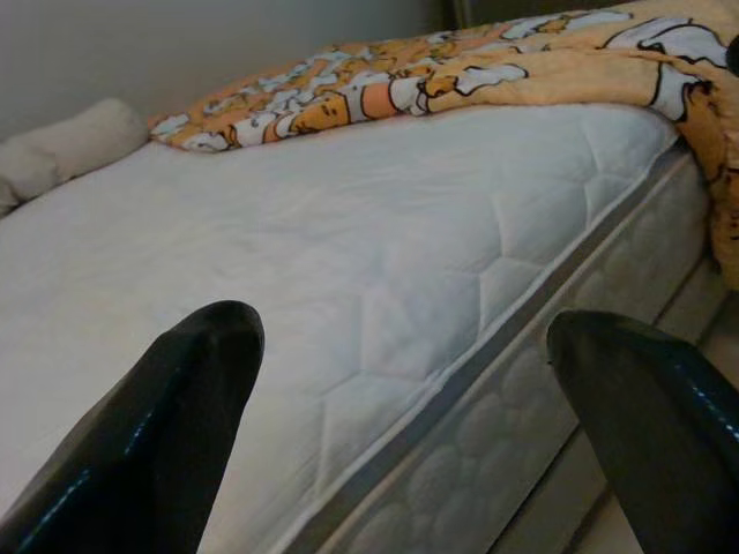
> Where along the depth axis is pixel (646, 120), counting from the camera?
59.9cm
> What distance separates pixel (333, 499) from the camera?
32.4cm
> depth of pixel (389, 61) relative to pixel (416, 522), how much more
72.5cm
